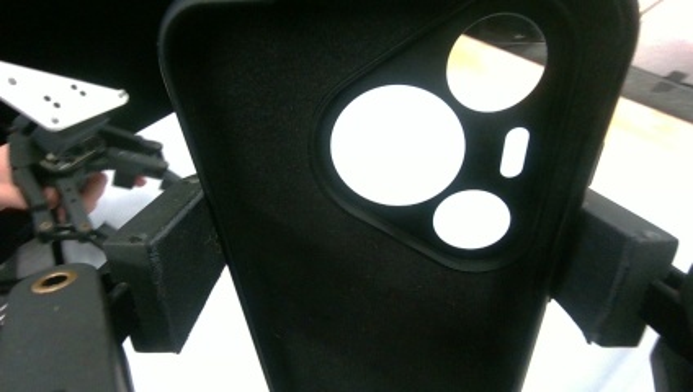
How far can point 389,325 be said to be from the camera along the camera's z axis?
3.32 inches

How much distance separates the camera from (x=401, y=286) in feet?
0.260

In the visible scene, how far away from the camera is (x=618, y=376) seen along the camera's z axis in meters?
0.230

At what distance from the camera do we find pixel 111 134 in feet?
1.025

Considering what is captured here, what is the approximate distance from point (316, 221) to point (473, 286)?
3.7 cm

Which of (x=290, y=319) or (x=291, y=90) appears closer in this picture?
(x=291, y=90)

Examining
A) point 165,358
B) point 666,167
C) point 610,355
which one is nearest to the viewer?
point 610,355

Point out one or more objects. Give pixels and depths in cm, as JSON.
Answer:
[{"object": "case", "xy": [368, 286], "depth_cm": 8.0}]

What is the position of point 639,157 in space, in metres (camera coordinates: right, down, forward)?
(0.293, -0.038, 0.351)

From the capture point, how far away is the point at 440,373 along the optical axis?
0.090m

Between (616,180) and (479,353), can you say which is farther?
(616,180)

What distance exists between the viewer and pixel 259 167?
67mm

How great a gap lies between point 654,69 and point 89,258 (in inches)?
67.83

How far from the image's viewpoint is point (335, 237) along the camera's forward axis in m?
0.074

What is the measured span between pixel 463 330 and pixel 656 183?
34.6cm

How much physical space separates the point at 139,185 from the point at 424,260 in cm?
33.4

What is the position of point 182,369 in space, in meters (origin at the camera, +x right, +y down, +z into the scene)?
(-0.136, 0.145, 0.293)

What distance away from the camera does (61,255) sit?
0.386 metres
